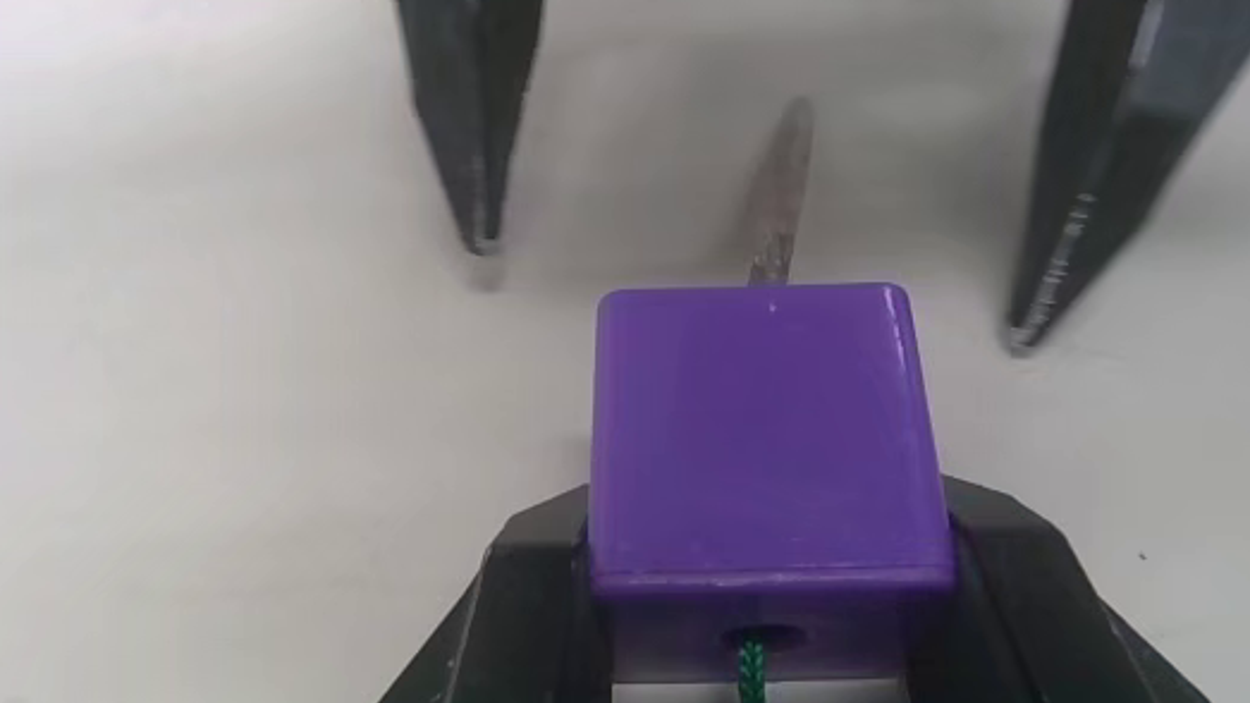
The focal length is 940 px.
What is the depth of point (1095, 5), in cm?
9.7
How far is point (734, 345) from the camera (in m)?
0.083
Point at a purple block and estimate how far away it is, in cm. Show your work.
Position in the image: (770, 460)
Endpoints: (590, 486), (941, 479)
Span in the image = sqrt((941 - 590)**2 + (486 - 479)**2) = 351 px
Physical span ~ 2.9 cm
Depth = focal length * physical span / span in the image = 940 * 2.9 / 351 = 7.8 cm
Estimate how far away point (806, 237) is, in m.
0.119
